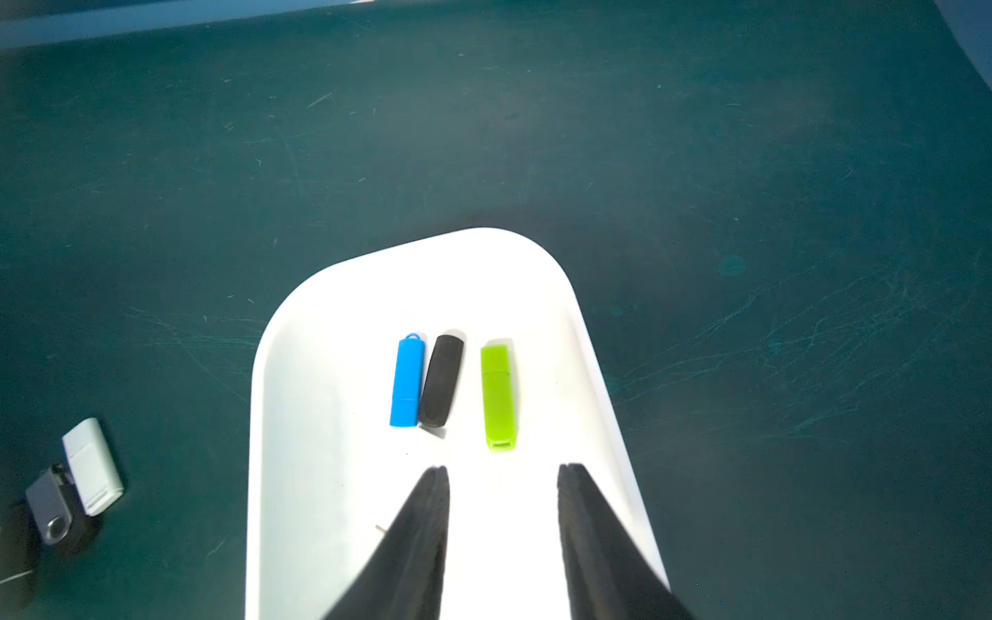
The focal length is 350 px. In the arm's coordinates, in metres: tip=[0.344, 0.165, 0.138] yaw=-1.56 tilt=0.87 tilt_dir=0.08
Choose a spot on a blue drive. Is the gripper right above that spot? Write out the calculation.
Blue drive: pixel (407, 382)
Where the gripper would land: (512, 476)
Error right in the picture ≈ -0.068 m
Error up in the picture ≈ 0.051 m
Picture right, in the arm's axes = (cos(yaw), sin(yaw)) = (cos(-1.56), sin(-1.56)) = (0.011, -1.000)
Picture up, in the arm's axes = (-sin(yaw), cos(yaw)) = (1.000, 0.011)
Move = error right * picture right + error up * picture up = -0.068 * (0.011, -1.000) + 0.051 * (1.000, 0.011) = (0.050, 0.069) m
Goal = tip + move = (0.344, 0.165) + (0.050, 0.069) = (0.394, 0.234) m
Distance to move = sqrt(0.050^2 + 0.069^2) = 0.085 m
Lined up (within 0.02 m)? 0.085 >= 0.02, so no
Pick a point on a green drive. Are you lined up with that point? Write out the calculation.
Green drive: pixel (499, 398)
Where the gripper would land: (512, 476)
Error right in the picture ≈ -0.008 m
Error up in the picture ≈ 0.042 m
Picture right, in the arm's axes = (cos(yaw), sin(yaw)) = (cos(-1.56), sin(-1.56)) = (0.011, -1.000)
Picture up, in the arm's axes = (-sin(yaw), cos(yaw)) = (1.000, 0.011)
Move = error right * picture right + error up * picture up = -0.008 * (0.011, -1.000) + 0.042 * (1.000, 0.011) = (0.042, 0.008) m
Goal = tip + move = (0.344, 0.165) + (0.042, 0.008) = (0.386, 0.173) m
Distance to move = sqrt(0.042^2 + 0.008^2) = 0.043 m
Lined up (within 0.02 m)? 0.043 >= 0.02, so no
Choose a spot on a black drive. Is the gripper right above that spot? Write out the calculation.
Black drive: pixel (442, 382)
Where the gripper would land: (512, 476)
Error right in the picture ≈ -0.046 m
Error up in the picture ≈ 0.052 m
Picture right, in the arm's axes = (cos(yaw), sin(yaw)) = (cos(-1.56), sin(-1.56)) = (0.011, -1.000)
Picture up, in the arm's axes = (-sin(yaw), cos(yaw)) = (1.000, 0.011)
Move = error right * picture right + error up * picture up = -0.046 * (0.011, -1.000) + 0.052 * (1.000, 0.011) = (0.051, 0.047) m
Goal = tip + move = (0.344, 0.165) + (0.051, 0.047) = (0.395, 0.212) m
Distance to move = sqrt(0.051^2 + 0.047^2) = 0.069 m
Lined up (within 0.02 m)? 0.069 >= 0.02, so no
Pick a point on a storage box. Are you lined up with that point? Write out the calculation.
Storage box: pixel (322, 430)
Where the gripper would land: (512, 476)
Error right in the picture ≈ -0.113 m
Error up in the picture ≈ 0.022 m
Picture right, in the arm's axes = (cos(yaw), sin(yaw)) = (cos(-1.56), sin(-1.56)) = (0.011, -1.000)
Picture up, in the arm's axes = (-sin(yaw), cos(yaw)) = (1.000, 0.011)
Move = error right * picture right + error up * picture up = -0.113 * (0.011, -1.000) + 0.022 * (1.000, 0.011) = (0.021, 0.113) m
Goal = tip + move = (0.344, 0.165) + (0.021, 0.113) = (0.365, 0.278) m
Distance to move = sqrt(0.021^2 + 0.113^2) = 0.115 m
Lined up (within 0.02 m)? 0.115 >= 0.02, so no
